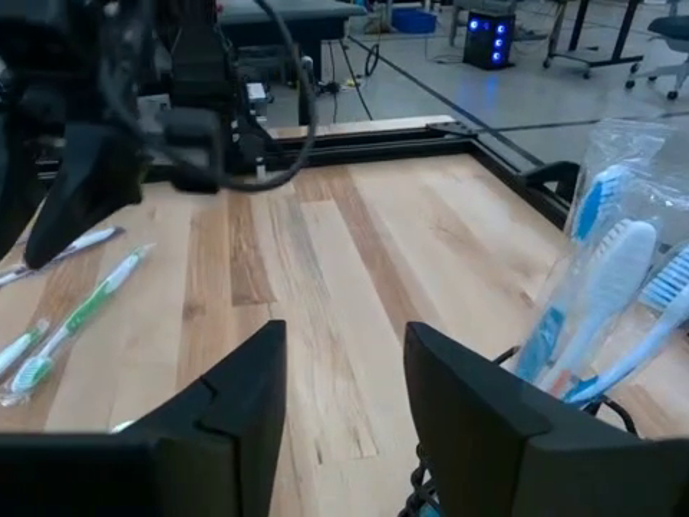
Which is at less depth: the spot at pixel (452, 42) or the spot at pixel (247, 493)?
The spot at pixel (247, 493)
Depth to the spot at pixel (138, 407), please. Round it.
0.31 m
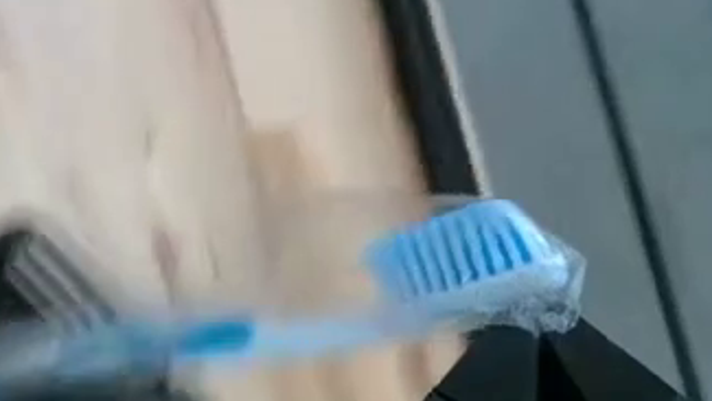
Which is at less depth: the spot at pixel (564, 209) or the spot at pixel (176, 285)?
The spot at pixel (176, 285)
Depth to the spot at pixel (395, 62), please. Round it.
0.39 m
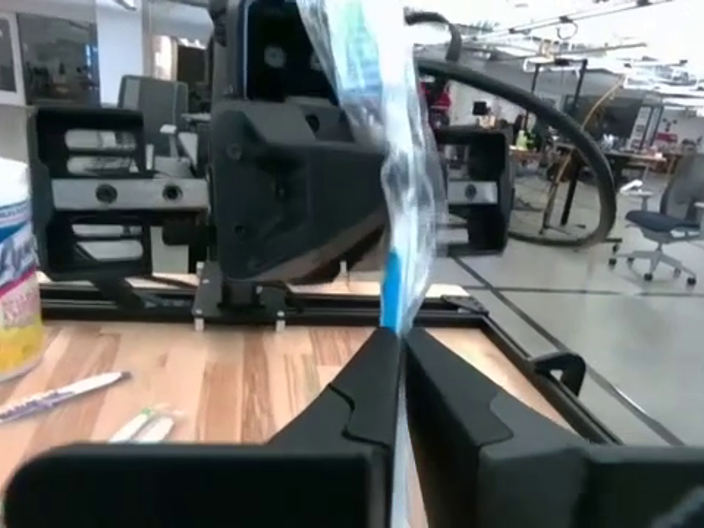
Which is at less depth: the spot at pixel (373, 436) or the spot at pixel (90, 119)?
The spot at pixel (373, 436)
Depth to the spot at pixel (662, 147), please. Round it.
5.21 m
